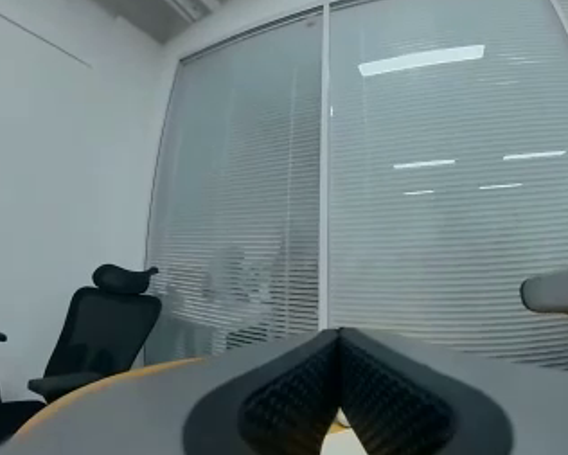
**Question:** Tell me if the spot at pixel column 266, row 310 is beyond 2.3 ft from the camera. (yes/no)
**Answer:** Yes.

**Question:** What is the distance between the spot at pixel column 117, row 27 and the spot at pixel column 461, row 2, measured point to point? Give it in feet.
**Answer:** 6.8 ft.

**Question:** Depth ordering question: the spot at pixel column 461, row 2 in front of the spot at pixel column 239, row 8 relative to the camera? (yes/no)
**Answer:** Yes.

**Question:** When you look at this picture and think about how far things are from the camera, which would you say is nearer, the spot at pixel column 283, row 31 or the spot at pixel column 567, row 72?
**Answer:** The spot at pixel column 567, row 72.

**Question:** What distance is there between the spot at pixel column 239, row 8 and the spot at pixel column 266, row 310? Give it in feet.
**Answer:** 5.9 ft.

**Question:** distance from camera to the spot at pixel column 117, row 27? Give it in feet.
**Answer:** 4.8 ft.

